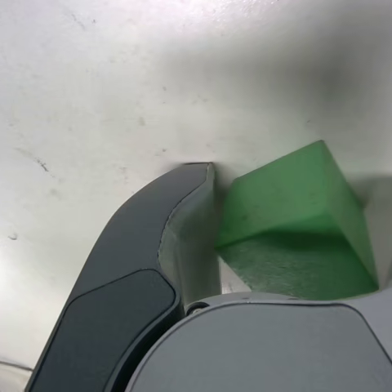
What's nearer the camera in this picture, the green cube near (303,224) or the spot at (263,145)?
That would be the green cube near (303,224).

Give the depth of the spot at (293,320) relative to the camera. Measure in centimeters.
5.5 centimeters or so.

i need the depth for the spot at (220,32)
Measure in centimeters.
The depth is 10.1 centimeters.

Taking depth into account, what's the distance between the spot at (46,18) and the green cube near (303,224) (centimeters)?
Approximately 11.3 centimeters.

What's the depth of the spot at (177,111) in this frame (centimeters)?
Maybe 12.3 centimeters.

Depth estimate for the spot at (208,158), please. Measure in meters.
Approximately 0.132 meters.

